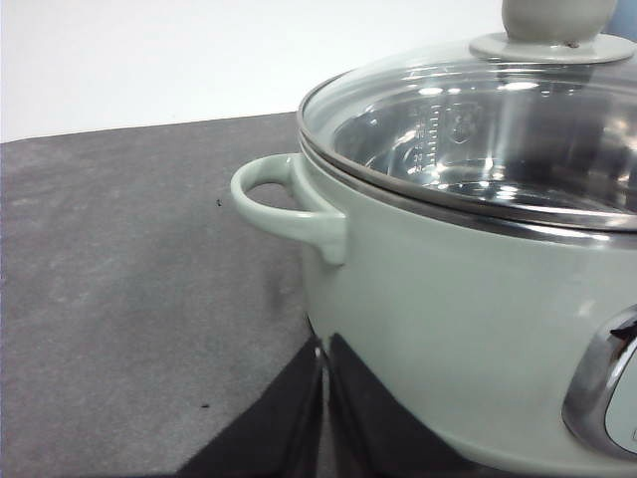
- Which of the spot at <35, 215> and the spot at <41, 65> is the camera farther from?
- the spot at <41, 65>
- How far do you reckon the spot at <35, 215> is from the spot at <41, 65> (mm)?
- 283 mm
- Is the spot at <214, 47> less than 1300 mm from the camera?
- yep
- Which is the more distant of the spot at <572, 264> and the spot at <264, 401>?
- the spot at <572, 264>
- How far would I have to move to get from the spot at <90, 17> to the spot at <197, 317> in a straight line (mm)?
- 505 mm
- the depth at the spot at <90, 17> (mm)?
- 604 mm
- what depth is the spot at <197, 317> at
(in mm)
- 320 mm
